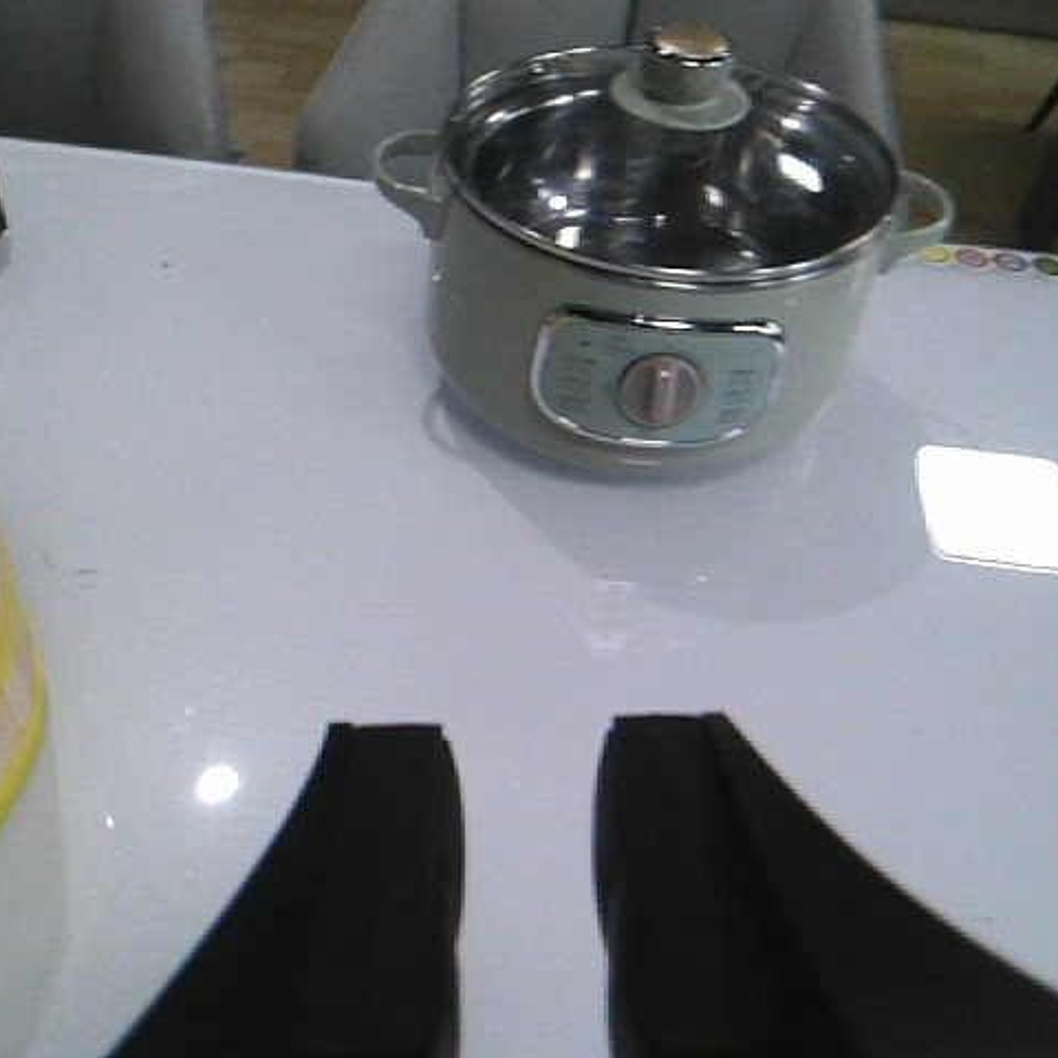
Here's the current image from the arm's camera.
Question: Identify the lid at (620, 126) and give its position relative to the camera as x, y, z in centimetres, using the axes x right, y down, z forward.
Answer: [5.5, -19.2, 55.4]

